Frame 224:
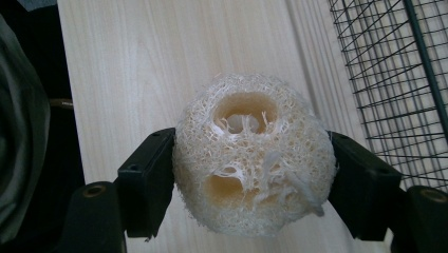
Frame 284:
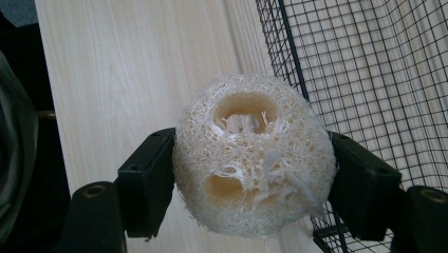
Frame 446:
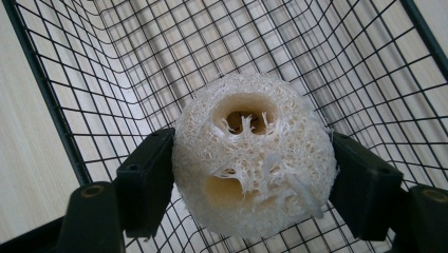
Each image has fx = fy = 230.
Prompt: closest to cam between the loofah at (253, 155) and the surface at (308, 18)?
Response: the loofah at (253, 155)

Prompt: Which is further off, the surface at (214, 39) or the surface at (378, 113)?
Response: the surface at (214, 39)

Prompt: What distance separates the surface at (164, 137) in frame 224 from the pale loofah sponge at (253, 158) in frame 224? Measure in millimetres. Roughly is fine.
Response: 35 millimetres

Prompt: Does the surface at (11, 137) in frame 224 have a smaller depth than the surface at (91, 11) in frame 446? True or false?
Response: false

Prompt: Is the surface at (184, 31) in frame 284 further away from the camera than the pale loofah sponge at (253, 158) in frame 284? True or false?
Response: true

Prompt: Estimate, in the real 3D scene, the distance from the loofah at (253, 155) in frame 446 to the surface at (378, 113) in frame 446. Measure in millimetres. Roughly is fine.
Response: 119 millimetres

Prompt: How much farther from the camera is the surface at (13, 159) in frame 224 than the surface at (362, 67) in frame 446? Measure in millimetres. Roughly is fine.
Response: 102 millimetres

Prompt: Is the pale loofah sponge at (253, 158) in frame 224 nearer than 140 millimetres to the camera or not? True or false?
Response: true

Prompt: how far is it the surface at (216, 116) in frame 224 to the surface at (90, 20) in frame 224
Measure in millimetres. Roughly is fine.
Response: 210 millimetres

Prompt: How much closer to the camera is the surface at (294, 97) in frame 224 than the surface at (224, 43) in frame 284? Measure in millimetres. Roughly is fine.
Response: 189 millimetres

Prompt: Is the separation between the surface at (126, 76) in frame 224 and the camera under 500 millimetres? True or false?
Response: true

